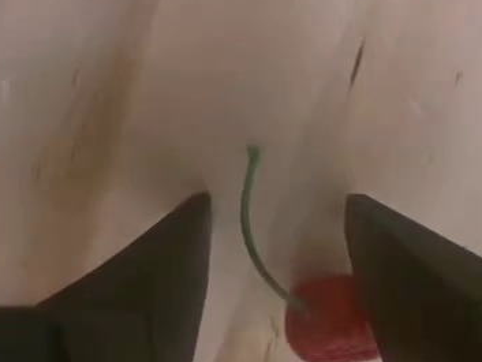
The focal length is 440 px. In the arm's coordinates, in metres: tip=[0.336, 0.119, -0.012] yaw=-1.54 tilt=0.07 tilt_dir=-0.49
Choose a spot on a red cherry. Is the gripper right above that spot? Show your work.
Red cherry: pixel (329, 320)
Where the gripper would land: (285, 206)
Gap right in the picture ≈ 0.009 m
Gap up in the picture ≈ -0.023 m
Picture right, in the arm's axes = (cos(yaw), sin(yaw)) = (cos(-1.54), sin(-1.54)) = (0.031, -1.000)
Picture up, in the arm's axes = (-sin(yaw), cos(yaw)) = (1.000, 0.031)
Move = gap right × picture right + gap up × picture up = 0.009 × (0.031, -1.000) + (-0.023) × (1.000, 0.031) = (-0.023, -0.010) m
New position = tip + move = (0.336, 0.119) + (-0.023, -0.010) = (0.313, 0.109) m
Distance to move = √((-0.023)² + (-0.010)²) = 0.025 m
Lined up (within 0.02 m)? 0.025 ≥ 0.02, so no
